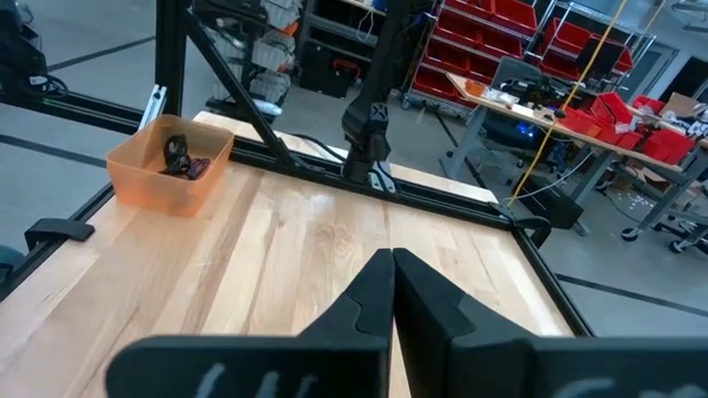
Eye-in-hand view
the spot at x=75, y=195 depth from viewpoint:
1.60 m.
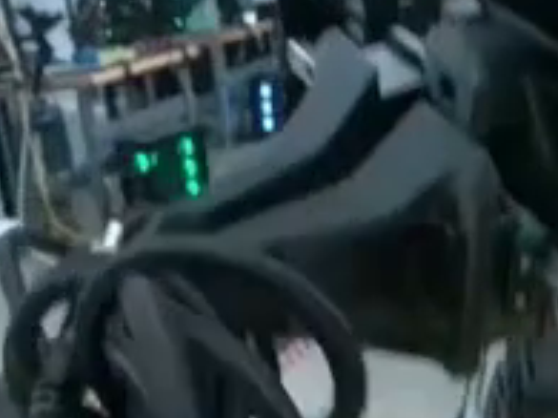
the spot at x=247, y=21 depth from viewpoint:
6.05 m.
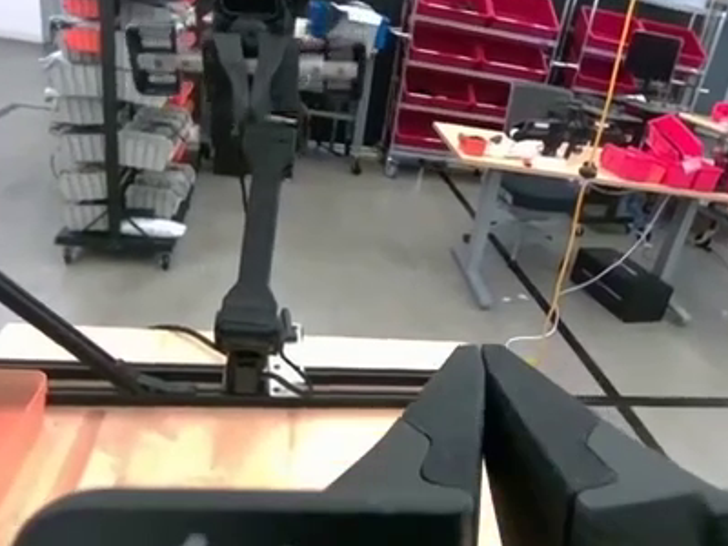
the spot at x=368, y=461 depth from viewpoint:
0.06 m.
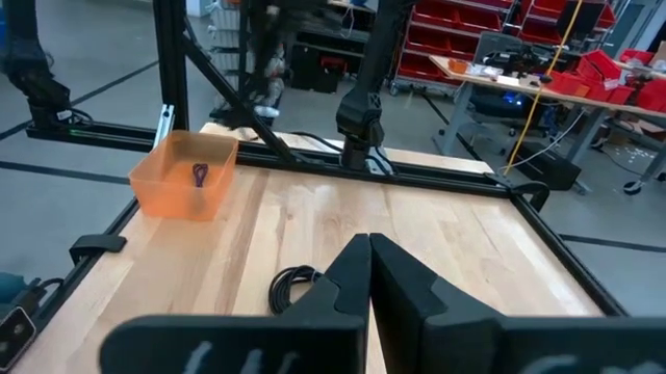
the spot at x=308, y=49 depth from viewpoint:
3.68 m.
